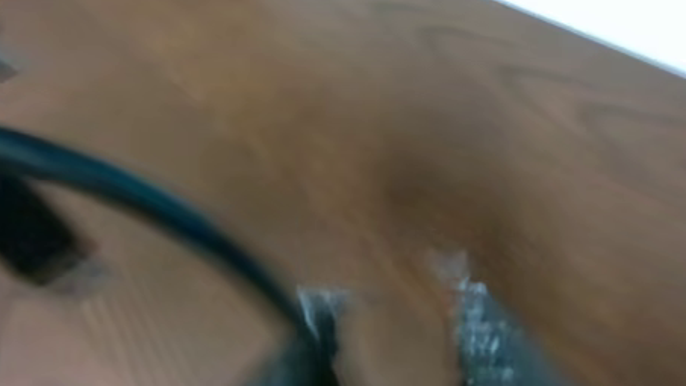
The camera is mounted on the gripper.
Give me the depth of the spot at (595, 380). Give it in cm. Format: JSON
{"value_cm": 30}

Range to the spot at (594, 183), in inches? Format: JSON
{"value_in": 15}

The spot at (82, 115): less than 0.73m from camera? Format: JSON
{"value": true}

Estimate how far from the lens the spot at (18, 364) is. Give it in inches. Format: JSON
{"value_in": 15}

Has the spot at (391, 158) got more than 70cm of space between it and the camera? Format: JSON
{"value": false}

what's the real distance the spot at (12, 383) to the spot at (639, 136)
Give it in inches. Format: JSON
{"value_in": 20}

